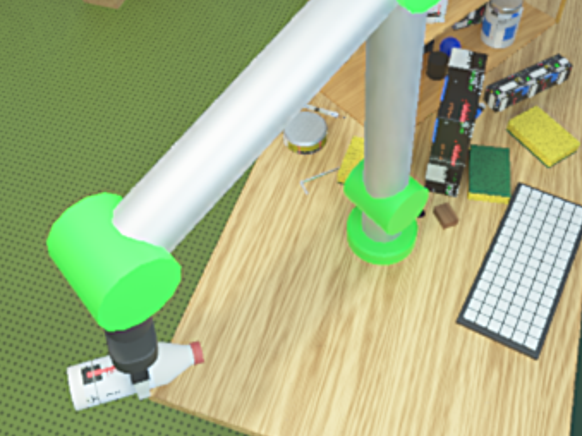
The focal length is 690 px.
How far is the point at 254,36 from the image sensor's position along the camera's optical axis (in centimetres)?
267.8

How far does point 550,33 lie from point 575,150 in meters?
0.328

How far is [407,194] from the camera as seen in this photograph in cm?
102.8

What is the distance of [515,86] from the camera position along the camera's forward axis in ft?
4.303

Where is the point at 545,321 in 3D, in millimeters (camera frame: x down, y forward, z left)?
(158, 1075, -390)

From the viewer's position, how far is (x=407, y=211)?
1062 mm

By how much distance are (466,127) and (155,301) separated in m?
0.603

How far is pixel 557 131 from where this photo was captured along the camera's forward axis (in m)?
1.265

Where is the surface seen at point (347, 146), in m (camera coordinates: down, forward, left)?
(-0.136, 1.303, -0.108)

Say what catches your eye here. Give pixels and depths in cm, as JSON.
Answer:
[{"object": "box", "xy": [455, 122], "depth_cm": 106.9}, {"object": "keyboard", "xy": [524, 270], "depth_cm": 112.8}, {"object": "bottle", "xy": [112, 385], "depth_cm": 88.6}]

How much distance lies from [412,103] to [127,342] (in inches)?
17.64

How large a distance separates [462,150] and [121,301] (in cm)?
66.9

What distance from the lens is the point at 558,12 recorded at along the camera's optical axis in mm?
1438

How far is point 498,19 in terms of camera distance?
1.354 meters

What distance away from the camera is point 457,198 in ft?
4.027
